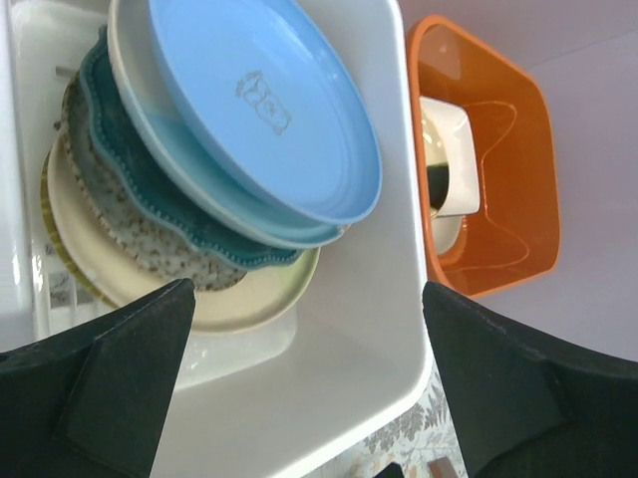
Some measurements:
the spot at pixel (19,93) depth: 26.1 centimeters
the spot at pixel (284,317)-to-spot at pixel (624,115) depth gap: 15.1 centimeters
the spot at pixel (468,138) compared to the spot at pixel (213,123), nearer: the spot at pixel (213,123)
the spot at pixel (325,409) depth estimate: 27.9 centimeters
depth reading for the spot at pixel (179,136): 19.9 centimeters
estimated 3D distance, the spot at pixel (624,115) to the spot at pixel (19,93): 71.3 centimeters
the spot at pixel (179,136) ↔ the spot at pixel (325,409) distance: 20.6 centimeters
